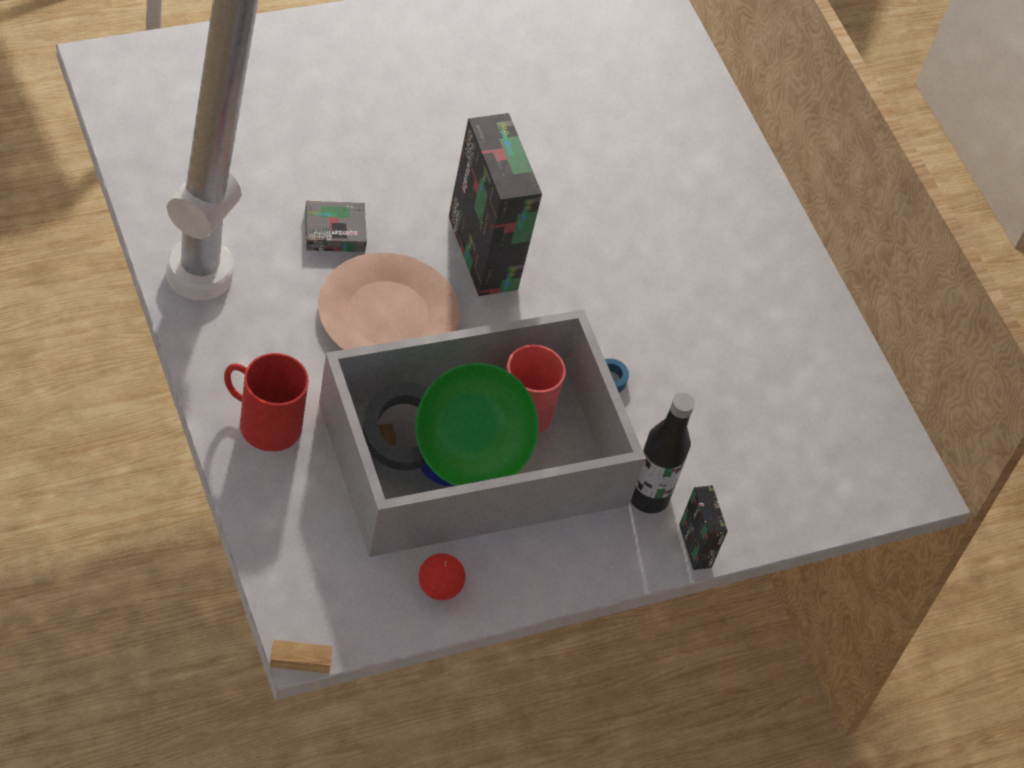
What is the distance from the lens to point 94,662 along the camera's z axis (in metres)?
3.627

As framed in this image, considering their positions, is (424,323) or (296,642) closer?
(296,642)

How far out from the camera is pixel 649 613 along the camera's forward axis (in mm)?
3842

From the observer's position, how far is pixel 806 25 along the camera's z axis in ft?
11.105

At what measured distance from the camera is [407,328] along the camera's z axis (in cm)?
325.4

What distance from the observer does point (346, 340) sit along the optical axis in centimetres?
321.3

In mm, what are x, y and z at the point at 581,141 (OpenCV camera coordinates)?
(110, -383, 3527)

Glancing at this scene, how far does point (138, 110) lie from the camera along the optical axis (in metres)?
3.424

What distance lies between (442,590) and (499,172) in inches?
24.12

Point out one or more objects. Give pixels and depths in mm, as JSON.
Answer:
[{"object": "box", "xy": [494, 204], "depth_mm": 3165}, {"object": "block", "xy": [301, 656], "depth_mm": 2895}]

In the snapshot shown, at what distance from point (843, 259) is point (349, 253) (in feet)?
2.482

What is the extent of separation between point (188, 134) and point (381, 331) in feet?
1.516

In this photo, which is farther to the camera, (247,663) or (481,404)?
(247,663)

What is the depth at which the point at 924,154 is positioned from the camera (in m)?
4.583

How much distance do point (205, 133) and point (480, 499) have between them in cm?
60.8

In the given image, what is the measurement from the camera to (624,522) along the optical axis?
3119 mm

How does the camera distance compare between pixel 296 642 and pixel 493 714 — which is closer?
pixel 296 642

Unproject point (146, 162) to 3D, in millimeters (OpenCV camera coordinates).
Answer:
(-550, -334, 3367)
